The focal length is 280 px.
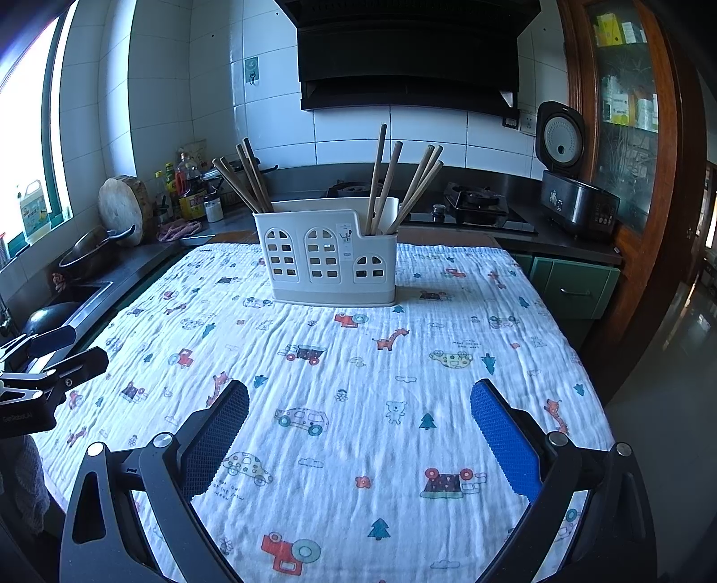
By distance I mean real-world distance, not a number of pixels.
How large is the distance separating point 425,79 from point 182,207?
1072 millimetres

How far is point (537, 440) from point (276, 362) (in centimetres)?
28.7

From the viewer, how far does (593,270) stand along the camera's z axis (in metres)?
0.626

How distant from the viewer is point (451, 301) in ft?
1.300

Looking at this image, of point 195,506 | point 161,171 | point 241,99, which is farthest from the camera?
point 241,99

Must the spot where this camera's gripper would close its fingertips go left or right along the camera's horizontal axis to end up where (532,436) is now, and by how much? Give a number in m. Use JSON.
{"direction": "right", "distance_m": 0.051}

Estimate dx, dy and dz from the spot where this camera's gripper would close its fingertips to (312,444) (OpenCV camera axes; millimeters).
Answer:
(-41, 87, 93)

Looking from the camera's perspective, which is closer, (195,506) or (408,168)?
(195,506)

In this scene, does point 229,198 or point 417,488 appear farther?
point 229,198

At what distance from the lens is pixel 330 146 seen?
1049mm

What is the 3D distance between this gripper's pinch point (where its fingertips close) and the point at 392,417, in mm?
136

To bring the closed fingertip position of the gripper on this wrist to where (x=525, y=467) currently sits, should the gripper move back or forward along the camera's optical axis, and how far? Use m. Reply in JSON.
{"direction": "back", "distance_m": 0.071}

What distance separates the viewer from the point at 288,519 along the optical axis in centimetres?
16.2

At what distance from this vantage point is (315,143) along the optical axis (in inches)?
41.15

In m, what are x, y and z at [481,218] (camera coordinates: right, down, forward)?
(0.404, -0.281, 0.801)

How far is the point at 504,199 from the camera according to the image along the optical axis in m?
0.803

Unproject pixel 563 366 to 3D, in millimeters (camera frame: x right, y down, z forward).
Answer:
(255, 75, 265)

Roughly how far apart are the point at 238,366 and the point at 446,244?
48.0 cm

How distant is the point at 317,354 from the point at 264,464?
0.144 m

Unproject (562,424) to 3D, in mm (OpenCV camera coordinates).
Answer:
(211, 122, 206)

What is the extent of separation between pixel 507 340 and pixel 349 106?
1080mm

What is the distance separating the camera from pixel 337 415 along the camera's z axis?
9.71 inches

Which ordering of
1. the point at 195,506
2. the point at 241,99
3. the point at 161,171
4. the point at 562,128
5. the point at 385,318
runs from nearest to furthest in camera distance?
the point at 195,506
the point at 385,318
the point at 562,128
the point at 161,171
the point at 241,99

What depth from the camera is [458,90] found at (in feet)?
2.585

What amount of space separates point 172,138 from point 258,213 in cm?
111.7

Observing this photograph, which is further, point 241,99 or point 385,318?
point 241,99

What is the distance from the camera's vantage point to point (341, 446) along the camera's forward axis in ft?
0.722
